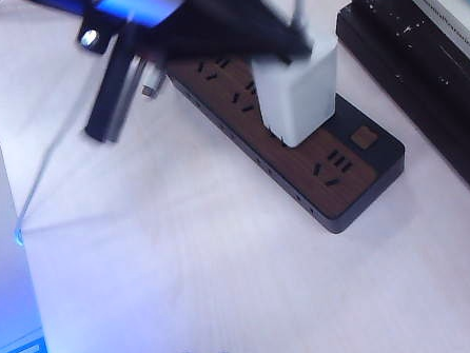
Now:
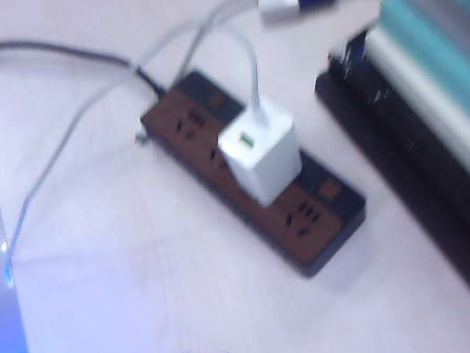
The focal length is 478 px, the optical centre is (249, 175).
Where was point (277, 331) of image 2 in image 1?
[302, 291]
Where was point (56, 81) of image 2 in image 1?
[59, 34]
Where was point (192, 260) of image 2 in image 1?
[208, 219]
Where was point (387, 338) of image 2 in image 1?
[423, 297]
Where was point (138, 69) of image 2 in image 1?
hidden
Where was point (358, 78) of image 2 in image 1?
[386, 10]
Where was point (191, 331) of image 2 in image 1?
[209, 293]
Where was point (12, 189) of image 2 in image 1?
[18, 149]
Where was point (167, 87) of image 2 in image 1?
hidden
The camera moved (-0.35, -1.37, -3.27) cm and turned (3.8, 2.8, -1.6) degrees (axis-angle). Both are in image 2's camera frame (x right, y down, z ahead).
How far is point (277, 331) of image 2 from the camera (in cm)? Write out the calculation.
Match in image 1: (302, 291)
Lens distortion: small
Without the rotation = (302, 291) rotated by (-3.8, -2.8, 1.6) degrees = (275, 326)
Disparity in y = 326 - 331 = -5 px, too small to triangulate
Depth ≈ 35.3 cm
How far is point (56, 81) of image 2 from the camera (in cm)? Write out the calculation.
Match in image 1: (59, 34)
Lens distortion: small
Without the rotation = (59, 34) rotated by (-3.8, -2.8, 1.6) degrees = (39, 60)
Disparity in y = 60 - 81 = -21 px
Pixels from centre = 60 - 175 = -115 px
Depth = (focal length × move down - pixels from centre × move ahead) / disparity = (478 × (-1.37) - (-115) × (-3.27)) / (-21) = (-654.86 - 376.05) / (-21) = -1030.91 / (-21) = 49.1 cm
